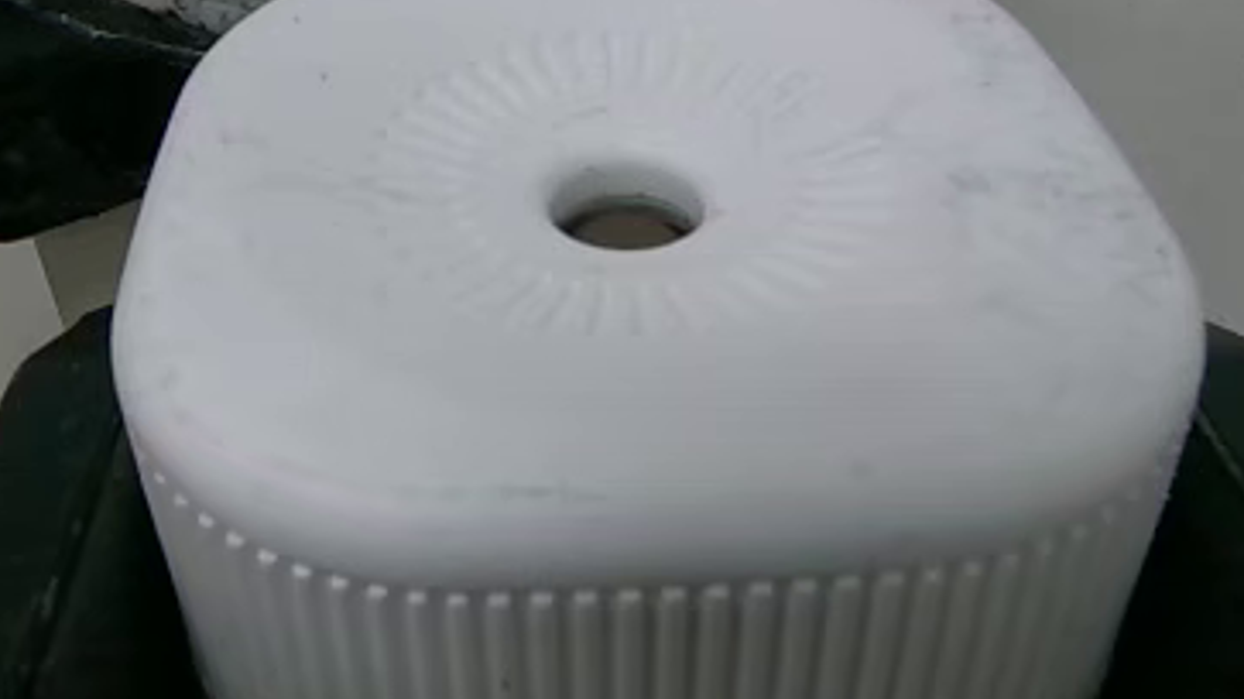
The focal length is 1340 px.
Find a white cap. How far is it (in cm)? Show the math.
Position in the image: (652, 591)
Edge pixels: (153, 483), (1177, 440)
Apparent size = √((1177 - 153)² + (483 - 440)²) = 1025 px
Real size ≈ 4.9 cm
Depth = focal length × real size / apparent size = 1340 × 4.9 / 1025 = 6.4 cm
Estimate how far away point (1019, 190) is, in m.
0.072
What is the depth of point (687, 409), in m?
0.062
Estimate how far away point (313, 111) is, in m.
0.081
